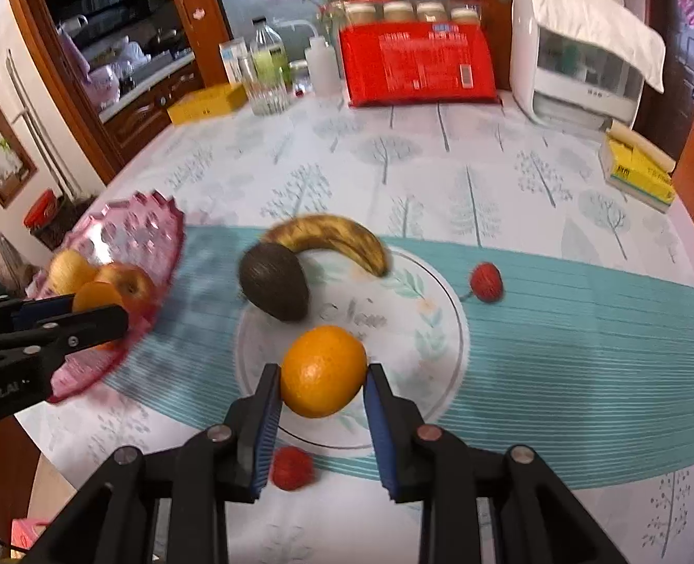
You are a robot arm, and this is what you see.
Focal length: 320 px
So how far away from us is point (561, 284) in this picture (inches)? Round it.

11 in, roughly.

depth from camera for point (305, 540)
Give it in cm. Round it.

It's about 17 cm away.

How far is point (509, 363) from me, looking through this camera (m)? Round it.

It's 0.24 m away.

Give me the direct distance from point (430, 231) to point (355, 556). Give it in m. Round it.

Estimated: 0.31 m.

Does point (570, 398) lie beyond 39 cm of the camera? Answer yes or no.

no

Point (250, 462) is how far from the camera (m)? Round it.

0.06 m.

